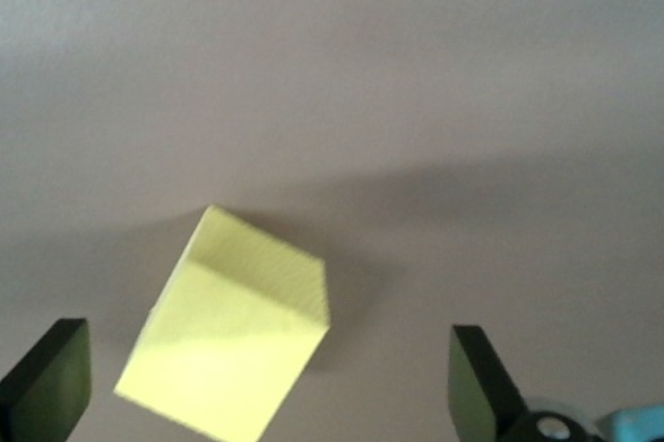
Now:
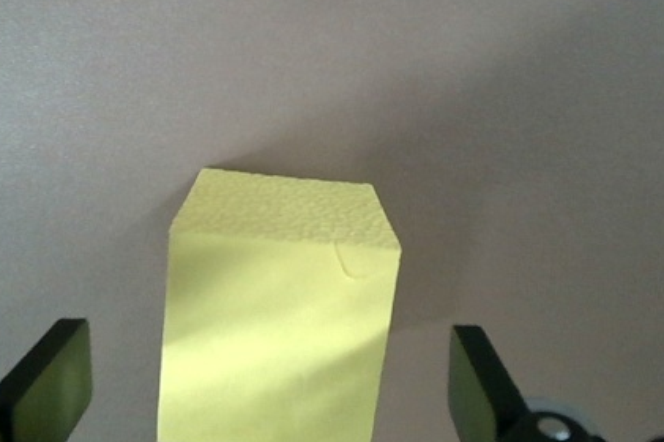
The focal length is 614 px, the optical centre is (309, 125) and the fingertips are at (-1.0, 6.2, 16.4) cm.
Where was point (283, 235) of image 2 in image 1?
[255, 289]
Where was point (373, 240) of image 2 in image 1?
[312, 314]
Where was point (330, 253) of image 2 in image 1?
[281, 312]
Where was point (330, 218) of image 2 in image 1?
[288, 285]
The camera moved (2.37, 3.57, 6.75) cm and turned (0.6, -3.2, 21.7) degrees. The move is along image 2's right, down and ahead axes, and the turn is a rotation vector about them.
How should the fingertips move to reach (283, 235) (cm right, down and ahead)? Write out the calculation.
In image 1: (255, 289)
Lens distortion: small
With the camera's turn undone = (255, 289) rotated by (-0.6, 3.2, -21.7) degrees = (354, 298)
Parallax in x = 354 - 283 = 71 px
Pixels from centre = 354 - 309 = 45 px
Depth = (focal length × move right - pixels from centre × move ahead) / parallax = (614 × 2.37 - 45 × 6.75) / 71 = (1455.18 - 303.75) / 71 = 1151.43 / 71 = 16.2 cm
Right of the camera = (x - centre x) × depth / focal length = (283 - 309) × 16.2 / 614 = -0.7 cm
Down from the camera = (y - centre y) × depth / focal length = (235 - 125) × 16.2 / 614 = 2.9 cm
Offset = (right, down, depth) - fingertips = (-0.7, 2.9, 16.2) - (-1.0, 6.2, 16.4) = (0.3, -3.3, -0.2) cm
If I closed now, would that point be between the fingertips? no
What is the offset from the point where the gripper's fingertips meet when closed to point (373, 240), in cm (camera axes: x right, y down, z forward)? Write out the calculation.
In image 1: (312, 314)
Lens distortion: small
With the camera's turn undone = (312, 314) rotated by (-0.6, 3.2, -21.7) degrees = (417, 301)
Parallax in y = 301 - 240 = 61 px
Pixels from centre = 301 - 125 = 176 px
Depth = (focal length × move down - pixels from centre × move ahead) / parallax = (614 × 3.57 - 176 × 6.75) / 61 = (2191.98 - 1188) / 61 = 1003.98 / 61 = 16.5 cm
Right of the camera = (x - centre x) × depth / focal length = (373 - 309) × 16.5 / 614 = 1.7 cm
Down from the camera = (y - centre y) × depth / focal length = (240 - 125) × 16.5 / 614 = 3.1 cm
Offset = (right, down, depth) - fingertips = (1.7, 3.1, 16.5) - (-1.0, 6.2, 16.4) = (2.7, -3.1, 0.1) cm
If I closed now, would that point be between the fingertips? no
